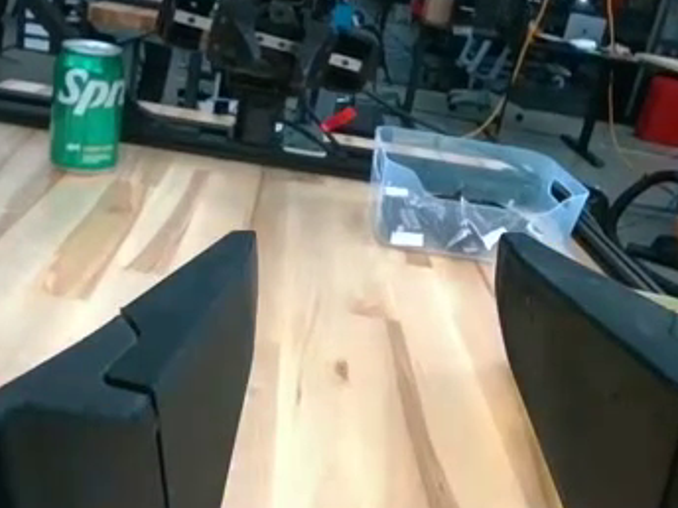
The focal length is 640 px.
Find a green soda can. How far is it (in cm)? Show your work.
Pixel: (89, 105)
Edge pixels: (82, 169), (92, 40)
Apparent size = √((92 - 82)² + (169 - 40)²) = 129 px
Real size ≈ 12.3 cm
Depth = focal length · real size / apparent size = 640 · 12.3 / 129 = 61.0 cm
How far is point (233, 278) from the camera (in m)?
0.085
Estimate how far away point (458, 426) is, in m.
0.376
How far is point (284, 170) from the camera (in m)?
0.746
